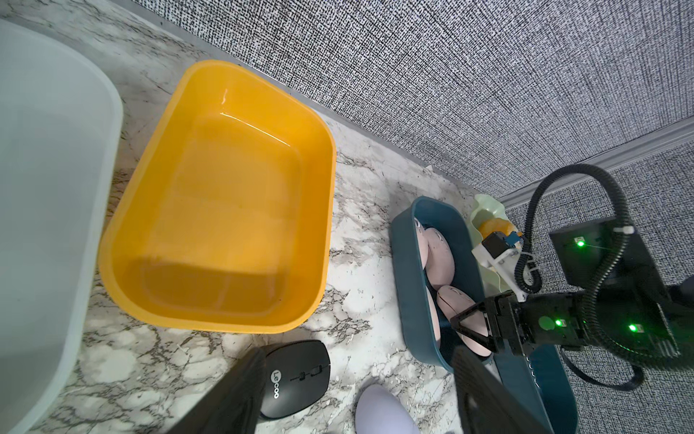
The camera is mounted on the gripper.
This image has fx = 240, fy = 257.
Operator: Would a block dropped immediately to the image-left of the black mouse at (297, 362) crowd the space between the black mouse at (297, 362) and the white mouse at (439, 267)?
Robot: no
Operator: To guard the black mouse at (297, 362) against a sideways collision with the white mouse at (439, 267), on which side of the black mouse at (297, 362) should a bumper go, right or left?
Robot: right
Operator: A graduated filter darkens the photo progressively toward its top edge. Which of the white mouse at (439, 267) or the black mouse at (297, 362) gets darkened more?
Robot: the white mouse
Operator: If a photographer sorted just the white mouse at (439, 267) and the black mouse at (297, 362) into near and far layers, would the black mouse at (297, 362) go in the background or the foreground?
Robot: the foreground
Operator: If a horizontal line swept up the image from its bottom edge, which would it touch first, the white mouse at (439, 267) or the black mouse at (297, 362)?
Robot: the black mouse
